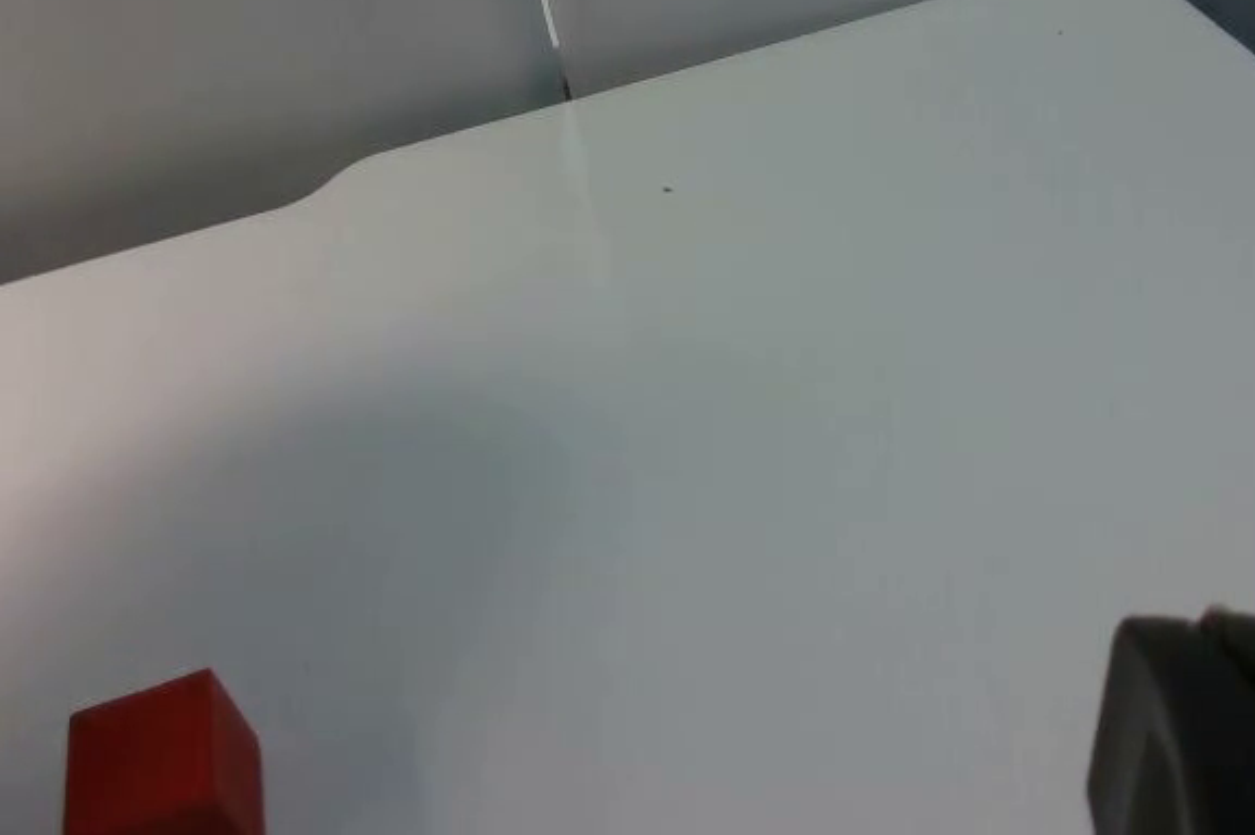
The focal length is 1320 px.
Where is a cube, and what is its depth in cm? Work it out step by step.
Location: (166, 764)
Edges: (68, 752), (259, 752)
Size in pixels = 259 - 68 = 191 px
Actual size ≈ 6.2 cm
Depth = focal length × actual size / size in pixels = 1320 × 6.2 / 191 = 42.8 cm
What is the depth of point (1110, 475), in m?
0.512
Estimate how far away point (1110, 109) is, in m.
0.695
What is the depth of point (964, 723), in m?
0.443
